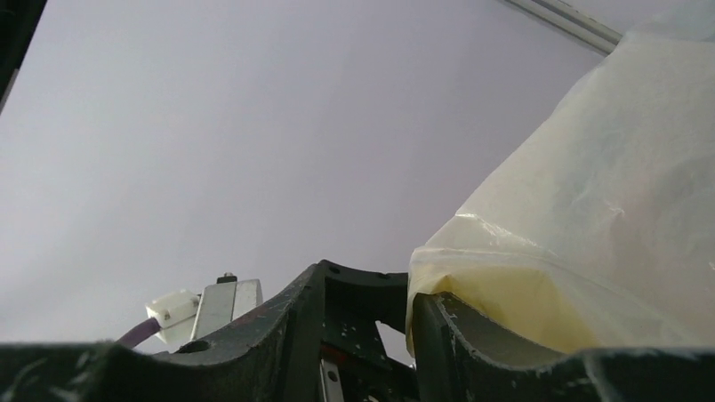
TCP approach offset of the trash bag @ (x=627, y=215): 5.0 centimeters.
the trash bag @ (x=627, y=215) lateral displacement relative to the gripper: Right 13.7 centimeters.
